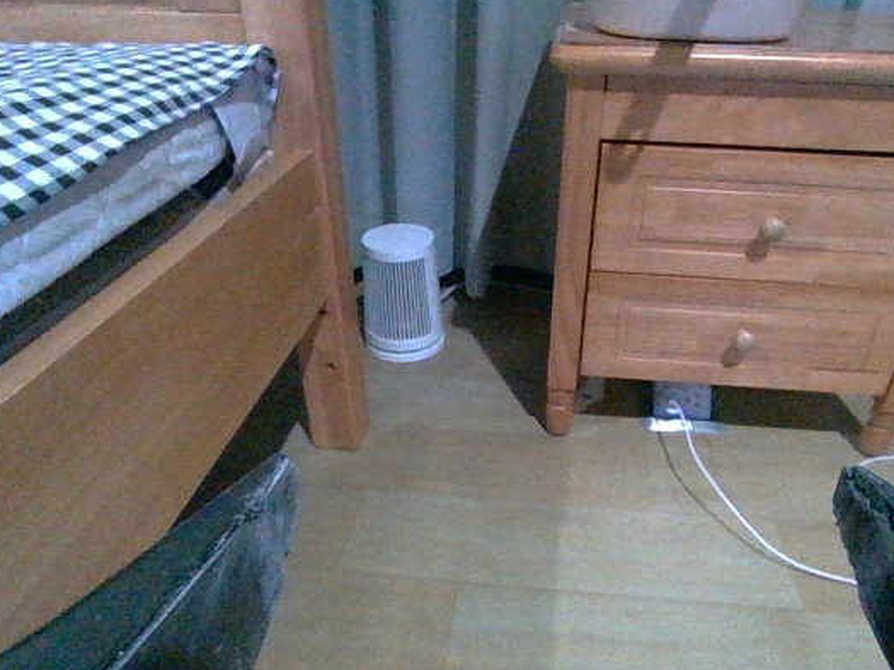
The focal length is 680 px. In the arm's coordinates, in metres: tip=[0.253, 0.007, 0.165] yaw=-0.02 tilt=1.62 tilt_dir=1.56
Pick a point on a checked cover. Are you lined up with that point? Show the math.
Checked cover: at (80, 115)
Where the gripper would land if it went straight down: below the image
Error right in the image ≈ -0.268 m
Error up in the image ≈ 0.349 m
Image right, in the arm's axes = (cos(yaw), sin(yaw)) = (cos(-0.02), sin(-0.02)) = (1.000, -0.020)
Image up, in the arm's axes = (-sin(yaw), cos(yaw)) = (0.020, 1.000)
Move = error right × image right + error up × image up = -0.268 × (1.000, -0.020) + 0.349 × (0.020, 1.000) = (-0.261, 0.354) m
Goal = tip + move = (0.253, 0.007) + (-0.261, 0.354) = (-0.008, 0.361) m
Distance to move = √((-0.261)² + 0.354²) = 0.440 m
Lined up (within 0.02 m)? 0.440 ≥ 0.02, so no
